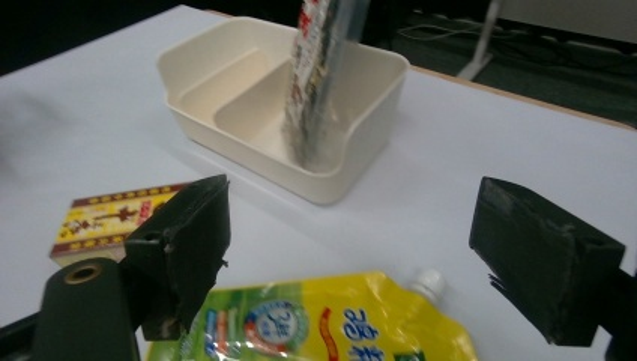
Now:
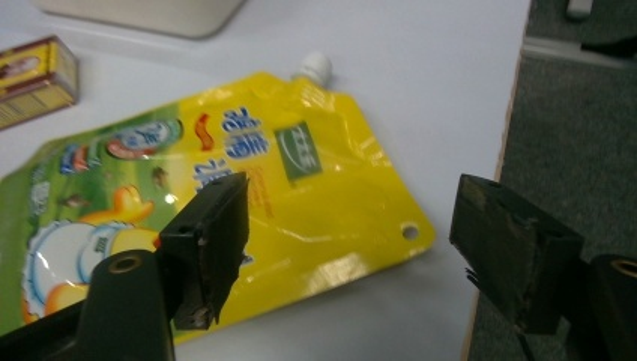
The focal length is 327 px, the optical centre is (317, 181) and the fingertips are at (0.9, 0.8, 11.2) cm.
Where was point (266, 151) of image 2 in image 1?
out of view
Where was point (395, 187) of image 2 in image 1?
out of view
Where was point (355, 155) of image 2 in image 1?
out of view
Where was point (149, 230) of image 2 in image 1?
out of view
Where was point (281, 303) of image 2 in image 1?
out of view
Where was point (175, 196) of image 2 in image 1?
out of view
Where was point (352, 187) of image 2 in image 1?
out of view
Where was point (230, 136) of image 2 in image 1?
[352, 345]
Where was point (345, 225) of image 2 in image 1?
out of view
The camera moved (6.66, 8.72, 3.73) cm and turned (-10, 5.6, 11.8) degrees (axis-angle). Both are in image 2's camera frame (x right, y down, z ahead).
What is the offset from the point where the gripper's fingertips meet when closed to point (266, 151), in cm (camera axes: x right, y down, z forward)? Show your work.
Match in image 1: out of view, so can't triangulate
Estimated depth ~ 17.6 cm
Right of the camera = (x - centre x) * depth / focal length = (266 - 317) * 17.6 / 327 = -2.7 cm
Down from the camera = (y - centre y) * depth / focal length = (151 - 181) * 17.6 / 327 = -1.6 cm
From the fingertips = (right, down, depth) - fingertips = (-2.7, -1.6, 17.6) - (0.9, 0.8, 11.2) = (-3.6, -2.4, 6.4) cm
Is that point where the fingertips would close? no
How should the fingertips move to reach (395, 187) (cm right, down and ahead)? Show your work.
Match in image 1: out of view, so can't triangulate
Estimated depth ~ 16.3 cm
Right of the camera = (x - centre x) * depth / focal length = (395 - 317) * 16.3 / 327 = 3.9 cm
Down from the camera = (y - centre y) * depth / focal length = (187 - 181) * 16.3 / 327 = 0.3 cm
From the fingertips = (right, down, depth) - fingertips = (3.9, 0.3, 16.3) - (0.9, 0.8, 11.2) = (3.0, -0.5, 5.1) cm
Is that point where the fingertips would close? no
